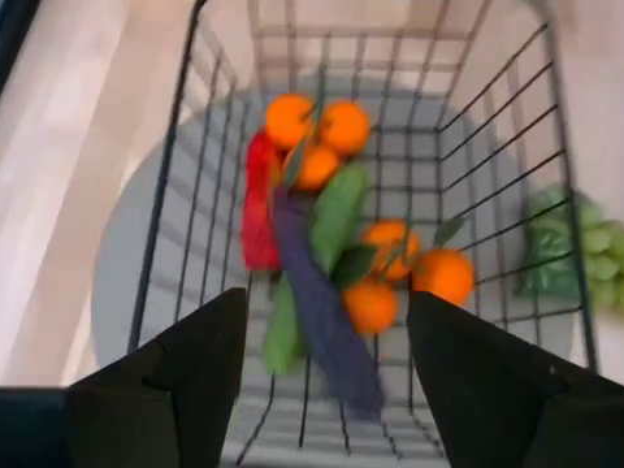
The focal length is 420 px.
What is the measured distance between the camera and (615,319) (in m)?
0.333

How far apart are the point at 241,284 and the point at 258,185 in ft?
0.266

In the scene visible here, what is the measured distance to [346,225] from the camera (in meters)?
0.313

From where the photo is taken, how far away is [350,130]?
347 millimetres

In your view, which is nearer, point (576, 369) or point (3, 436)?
point (3, 436)

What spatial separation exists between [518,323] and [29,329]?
0.391 metres

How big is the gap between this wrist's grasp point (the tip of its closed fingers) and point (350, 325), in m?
0.168

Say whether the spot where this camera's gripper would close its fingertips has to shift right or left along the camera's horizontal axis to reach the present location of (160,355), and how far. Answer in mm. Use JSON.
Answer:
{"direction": "left", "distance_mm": 29}

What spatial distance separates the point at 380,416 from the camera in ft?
0.937

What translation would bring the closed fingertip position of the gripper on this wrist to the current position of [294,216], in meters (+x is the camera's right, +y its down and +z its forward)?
(-0.018, -0.033, 0.199)

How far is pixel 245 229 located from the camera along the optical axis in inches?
12.58

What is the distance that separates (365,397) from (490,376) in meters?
0.221

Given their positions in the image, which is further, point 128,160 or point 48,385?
point 128,160

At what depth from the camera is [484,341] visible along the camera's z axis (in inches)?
2.96

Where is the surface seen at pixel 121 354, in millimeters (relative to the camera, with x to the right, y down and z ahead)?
(-150, 94, 321)

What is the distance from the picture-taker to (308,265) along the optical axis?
0.284 m

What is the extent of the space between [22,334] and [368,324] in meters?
0.280

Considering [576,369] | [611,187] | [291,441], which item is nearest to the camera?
[576,369]

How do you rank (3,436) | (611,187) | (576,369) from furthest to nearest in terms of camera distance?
(611,187) → (576,369) → (3,436)

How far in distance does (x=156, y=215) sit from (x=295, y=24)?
0.298 metres

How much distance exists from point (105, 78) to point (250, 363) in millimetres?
313

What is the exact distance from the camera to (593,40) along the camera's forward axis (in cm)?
41.8

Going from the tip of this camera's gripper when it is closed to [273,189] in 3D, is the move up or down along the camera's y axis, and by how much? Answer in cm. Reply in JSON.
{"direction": "up", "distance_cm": 5.5}

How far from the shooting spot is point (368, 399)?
27.5cm

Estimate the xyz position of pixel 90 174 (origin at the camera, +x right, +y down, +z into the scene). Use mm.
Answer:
(-204, -54, 376)

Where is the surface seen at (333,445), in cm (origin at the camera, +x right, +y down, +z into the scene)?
(1.5, 15.2, 30.1)
